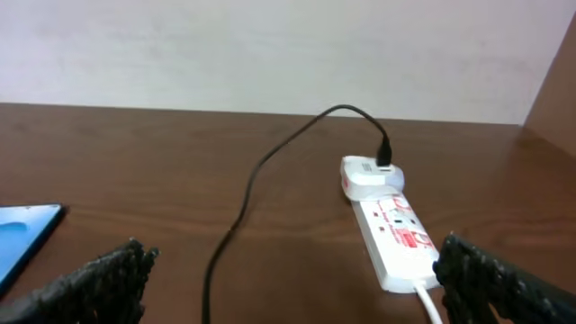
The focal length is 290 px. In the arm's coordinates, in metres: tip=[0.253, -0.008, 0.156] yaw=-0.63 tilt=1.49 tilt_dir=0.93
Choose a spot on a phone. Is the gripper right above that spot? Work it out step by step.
Phone: at (29, 221)
Where the gripper would land: below the image
Error right in the image ≈ -0.271 m
Error up in the image ≈ 0.173 m
Image right, in the arm's axes = (cos(yaw), sin(yaw)) = (cos(-0.63), sin(-0.63)) = (0.808, -0.589)
Image up, in the arm's axes = (-sin(yaw), cos(yaw)) = (0.589, 0.808)
Move = error right × image right + error up × image up = -0.271 × (0.808, -0.589) + 0.173 × (0.589, 0.808) = (-0.117, 0.299) m
New position = tip + move = (0.253, -0.008) + (-0.117, 0.299) = (0.136, 0.291) m
Length of the move = √((-0.117)² + 0.299²) = 0.321 m
Lined up (within 0.02 m)? 0.321 ≥ 0.02, so no
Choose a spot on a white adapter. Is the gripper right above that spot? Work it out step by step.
White adapter: at (402, 251)
Where the gripper would land: below the image
Error right in the image ≈ 0.117 m
Error up in the image ≈ 0.136 m
Image right, in the arm's axes = (cos(yaw), sin(yaw)) = (cos(-0.63), sin(-0.63)) = (0.808, -0.589)
Image up, in the arm's axes = (-sin(yaw), cos(yaw)) = (0.589, 0.808)
Move = error right × image right + error up × image up = 0.117 × (0.808, -0.589) + 0.136 × (0.589, 0.808) = (0.175, 0.041) m
New position = tip + move = (0.253, -0.008) + (0.175, 0.041) = (0.428, 0.033) m
Length of the move = √(0.175² + 0.041²) = 0.180 m
Lined up (within 0.02 m)? 0.180 ≥ 0.02, so no
